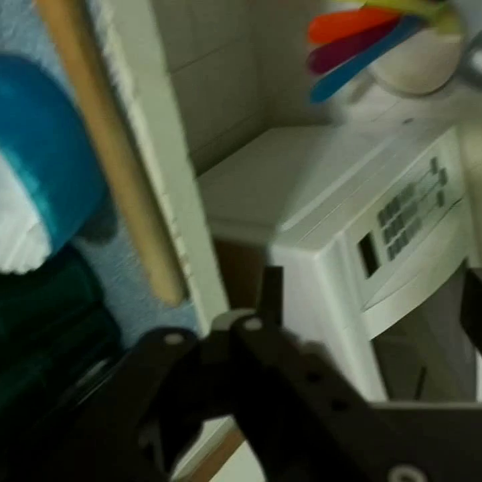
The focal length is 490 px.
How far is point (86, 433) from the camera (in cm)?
8.6
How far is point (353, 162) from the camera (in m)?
0.501
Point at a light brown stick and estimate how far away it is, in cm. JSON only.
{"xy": [71, 39], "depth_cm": 21.6}
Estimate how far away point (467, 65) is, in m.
0.483
